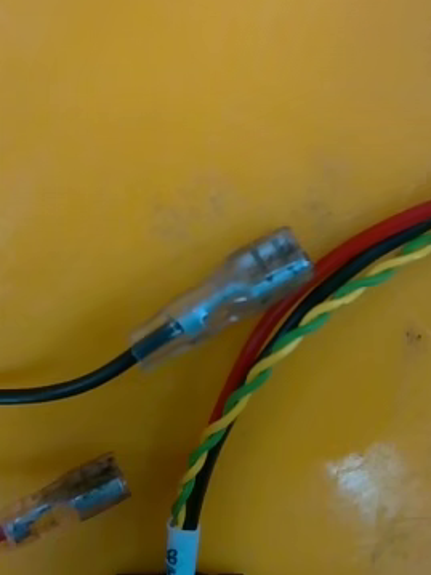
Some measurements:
### Am I right that the surface at (109,189) is closer to the camera than the surface at (261,503), or not?
(1) Yes
(2) No
(1) Yes

### Am I right that the surface at (282,87) is closer to the camera than the surface at (177,465), or not?
(1) Yes
(2) No
(1) Yes

### the depth at the surface at (426,489)?
(1) 129 mm
(2) 92 mm
(2) 92 mm

### Determine the distance from the surface at (415,282) to the surface at (260,407).
(1) 25 mm
(2) 41 mm
(3) 66 mm
(1) 25 mm

